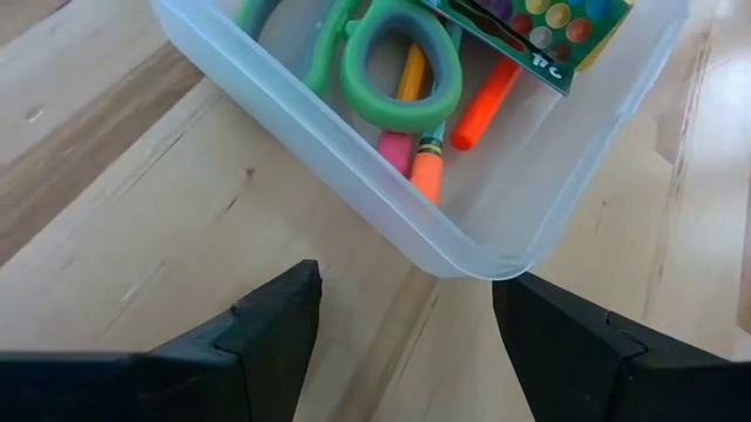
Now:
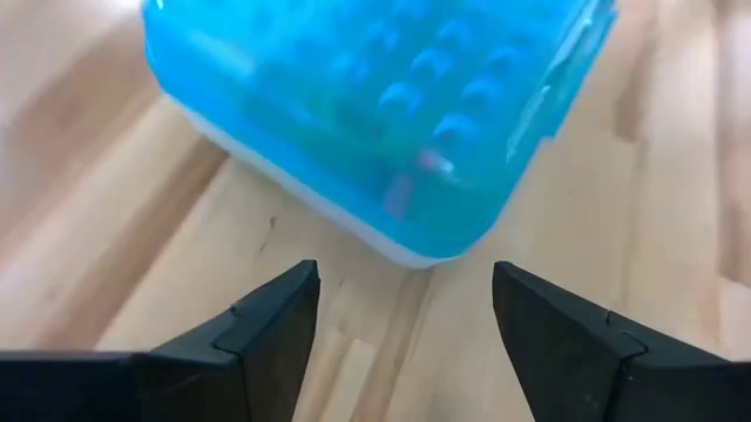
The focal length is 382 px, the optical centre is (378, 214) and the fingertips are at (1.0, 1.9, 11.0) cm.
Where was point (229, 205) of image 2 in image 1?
[197, 140]
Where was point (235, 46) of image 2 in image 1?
out of view
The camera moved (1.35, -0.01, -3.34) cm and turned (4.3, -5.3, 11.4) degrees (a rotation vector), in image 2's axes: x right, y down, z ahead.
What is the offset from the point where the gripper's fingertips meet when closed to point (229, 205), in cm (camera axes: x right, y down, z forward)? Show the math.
Match in image 1: (197, 140)
Lens distortion: small
Corrected for the turn = (197, 140) rotated by (-4.3, 5.3, -11.4) degrees = (232, 203)
Disparity in x = 232 - 229 = 3 px, too small to triangulate
Depth by eye ~ 15.1 cm
Right of the camera = (x - centre x) * depth / focal length = (229 - 378) * 15.1 / 382 = -5.9 cm
Down from the camera = (y - centre y) * depth / focal length = (205 - 214) * 15.1 / 382 = -0.4 cm
Offset = (right, down, depth) - fingertips = (-5.9, -0.4, 15.1) - (1.0, 1.9, 11.0) = (-6.9, -2.3, 4.1) cm
If I closed now, would that point be between the fingertips? no
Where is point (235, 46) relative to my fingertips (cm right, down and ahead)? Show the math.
Match in image 1: out of view, so can't triangulate
Depth by eye ~ 10.4 cm
Right of the camera = (x - centre x) * depth / focal length = (235 - 378) * 10.4 / 382 = -3.9 cm
Down from the camera = (y - centre y) * depth / focal length = (46 - 214) * 10.4 / 382 = -4.6 cm
Offset = (right, down, depth) - fingertips = (-3.9, -4.6, 10.4) - (1.0, 1.9, 11.0) = (-4.9, -6.5, -0.6) cm
If I closed now, would that point be between the fingertips? no
